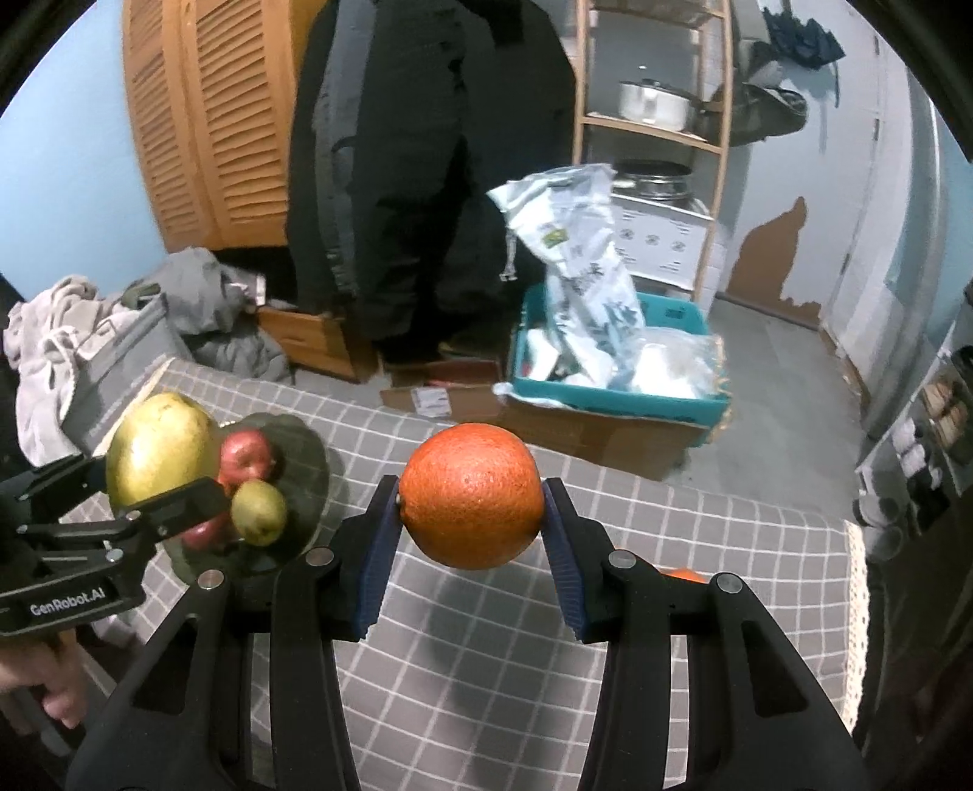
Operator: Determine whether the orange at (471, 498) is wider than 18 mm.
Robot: Yes
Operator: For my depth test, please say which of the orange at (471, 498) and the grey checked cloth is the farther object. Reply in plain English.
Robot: Between the orange at (471, 498) and the grey checked cloth, the more distant from the lens is the grey checked cloth.
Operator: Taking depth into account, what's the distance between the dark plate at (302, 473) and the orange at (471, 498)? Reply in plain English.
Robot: distance from the dark plate at (302, 473) to the orange at (471, 498) is roughly 386 mm
